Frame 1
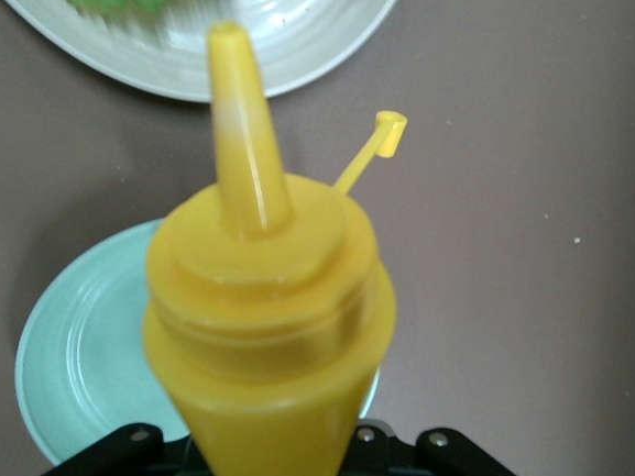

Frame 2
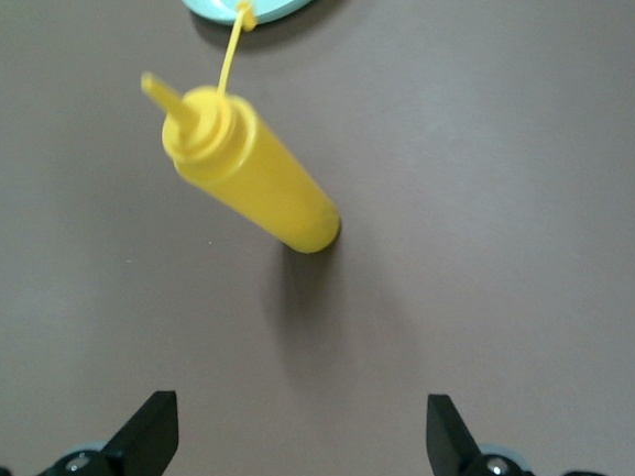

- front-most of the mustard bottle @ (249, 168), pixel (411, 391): the mustard bottle @ (249, 168)
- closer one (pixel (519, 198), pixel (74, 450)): pixel (519, 198)
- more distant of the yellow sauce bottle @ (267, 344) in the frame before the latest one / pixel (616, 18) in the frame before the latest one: pixel (616, 18) in the frame before the latest one
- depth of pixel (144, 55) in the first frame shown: 20.0 centimeters
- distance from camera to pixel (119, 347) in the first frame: 24.8 centimeters
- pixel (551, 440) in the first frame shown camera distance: 36.1 centimeters
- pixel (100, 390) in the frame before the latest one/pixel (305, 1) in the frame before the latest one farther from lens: pixel (100, 390) in the frame before the latest one
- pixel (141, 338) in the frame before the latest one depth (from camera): 24.7 centimeters
